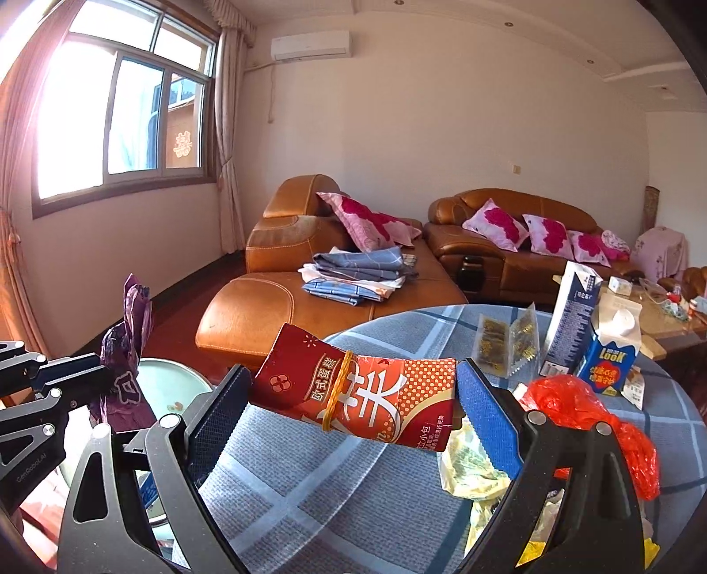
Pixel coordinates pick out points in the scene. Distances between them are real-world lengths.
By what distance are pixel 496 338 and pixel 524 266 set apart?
5.344 ft

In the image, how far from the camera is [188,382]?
0.872 feet

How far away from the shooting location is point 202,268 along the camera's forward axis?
7.134ft

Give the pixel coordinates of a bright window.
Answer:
(123, 110)

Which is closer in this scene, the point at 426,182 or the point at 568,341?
the point at 568,341

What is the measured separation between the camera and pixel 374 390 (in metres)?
0.112

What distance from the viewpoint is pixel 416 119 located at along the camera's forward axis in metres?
2.186

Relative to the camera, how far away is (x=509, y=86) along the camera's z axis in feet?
6.181

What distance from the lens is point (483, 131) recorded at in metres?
2.136

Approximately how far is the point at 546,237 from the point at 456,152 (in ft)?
3.823

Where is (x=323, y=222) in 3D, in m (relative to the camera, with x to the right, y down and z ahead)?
(-0.136, -0.340, 1.352)

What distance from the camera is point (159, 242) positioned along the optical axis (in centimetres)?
160.4

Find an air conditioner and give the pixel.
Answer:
[311, 44]

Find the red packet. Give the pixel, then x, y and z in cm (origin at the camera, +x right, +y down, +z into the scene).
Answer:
(363, 392), at (0.6, 4.4, 11.1)

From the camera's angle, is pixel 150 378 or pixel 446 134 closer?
pixel 150 378

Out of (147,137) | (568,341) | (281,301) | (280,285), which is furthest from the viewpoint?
(147,137)

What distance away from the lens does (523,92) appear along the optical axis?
187.4 cm

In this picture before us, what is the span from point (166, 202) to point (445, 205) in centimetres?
227.4

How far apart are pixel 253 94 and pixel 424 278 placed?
2.597 meters

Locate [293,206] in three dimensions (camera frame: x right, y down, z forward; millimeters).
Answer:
(-303, -448, 1400)

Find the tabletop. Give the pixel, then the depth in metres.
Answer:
(309,463), 0.165 metres
